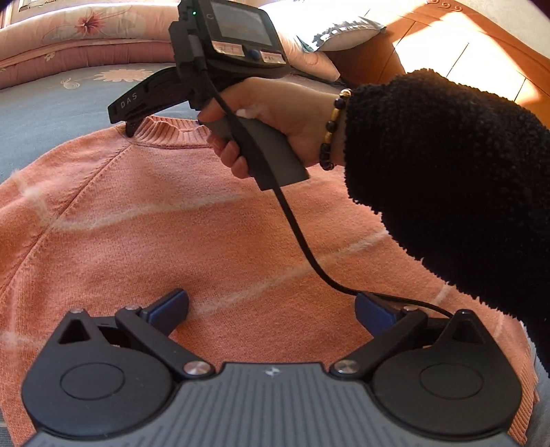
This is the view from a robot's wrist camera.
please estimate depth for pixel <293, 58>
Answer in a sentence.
The depth of pixel <293, 58> is 74.9 centimetres.
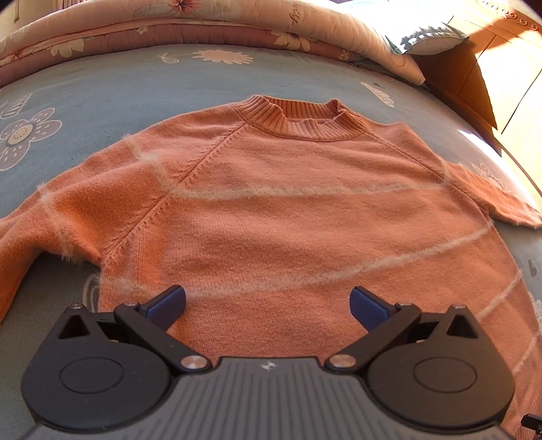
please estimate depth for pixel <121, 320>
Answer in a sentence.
The depth of pixel <121, 320> is 7.8 centimetres.
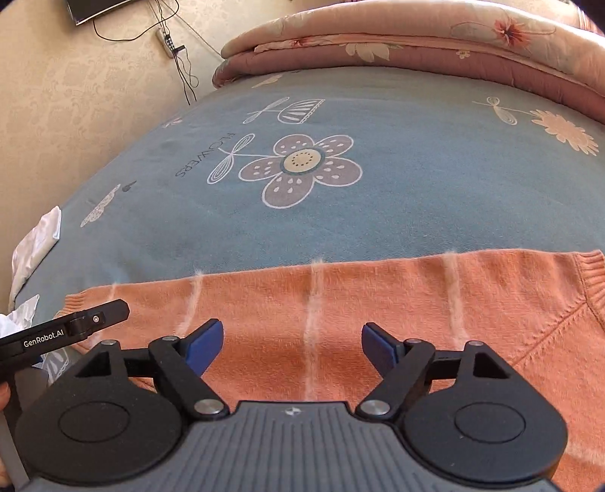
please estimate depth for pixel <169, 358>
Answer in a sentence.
The depth of pixel <169, 358> is 7.8 centimetres.
